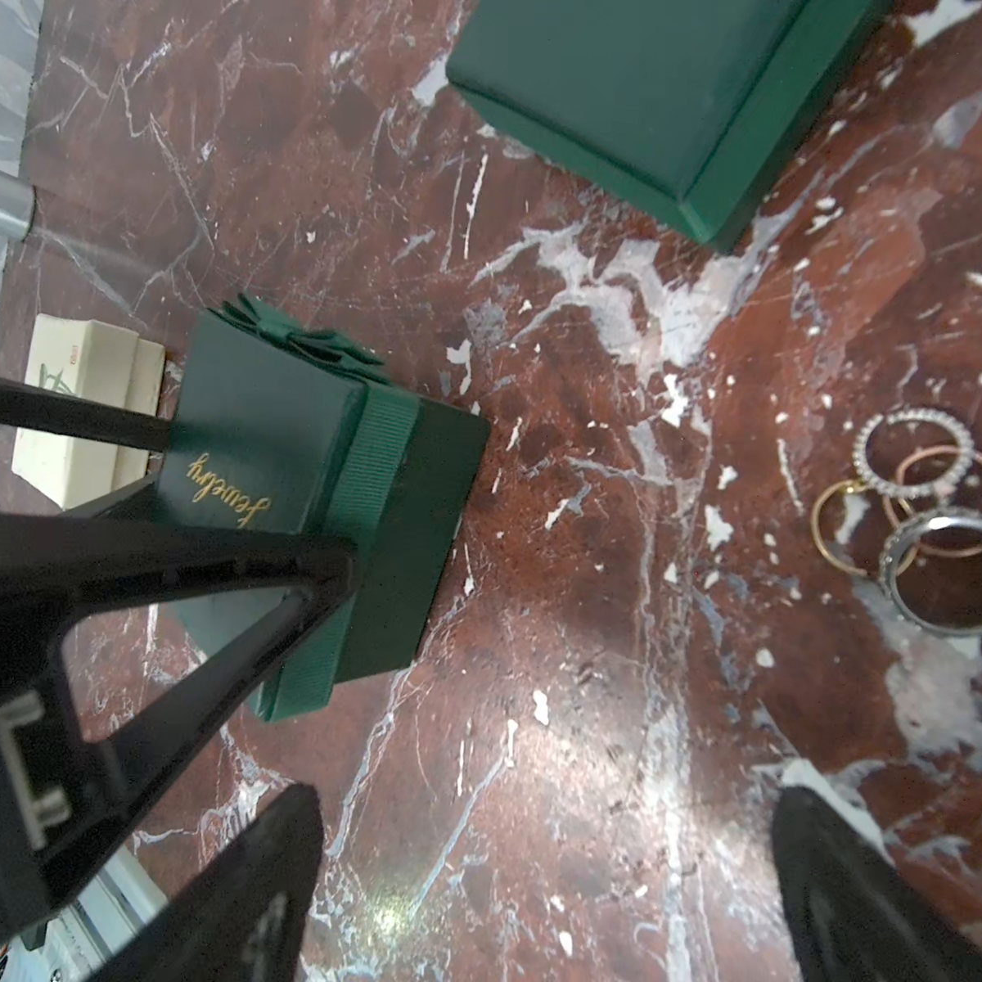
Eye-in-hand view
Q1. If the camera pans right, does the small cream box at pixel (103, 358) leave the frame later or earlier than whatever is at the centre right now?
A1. Earlier.

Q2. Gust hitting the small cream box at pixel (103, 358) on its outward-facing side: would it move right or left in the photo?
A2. Right.

